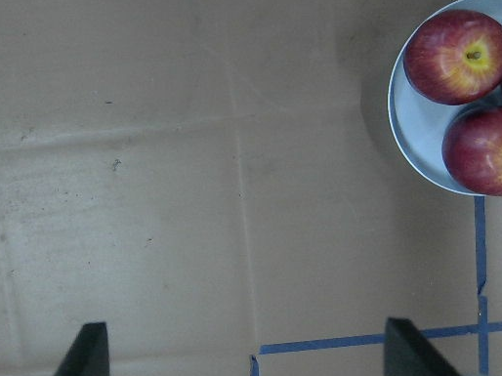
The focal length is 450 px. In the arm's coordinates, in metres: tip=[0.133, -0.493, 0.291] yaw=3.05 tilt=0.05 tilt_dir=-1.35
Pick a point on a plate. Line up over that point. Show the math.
Plate: pixel (419, 119)
Where the gripper would land: (229, 210)
Offset right in the picture ≈ 0.183 m
Offset up in the picture ≈ 0.086 m
Picture right, in the arm's axes = (cos(yaw), sin(yaw)) = (cos(3.05), sin(3.05)) = (-0.996, 0.091)
Picture up, in the arm's axes = (-sin(yaw), cos(yaw)) = (-0.091, -0.996)
Move = offset right * picture right + offset up * picture up = 0.183 * (-0.996, 0.091) + 0.086 * (-0.091, -0.996) = (-0.190, -0.069) m
New position = tip + move = (0.133, -0.493) + (-0.190, -0.069) = (-0.057, -0.562) m
Length of the move = sqrt((-0.190)^2 + (-0.069)^2) = 0.202 m
Already lined up (within 0.02 m)? 0.202 >= 0.02, so no
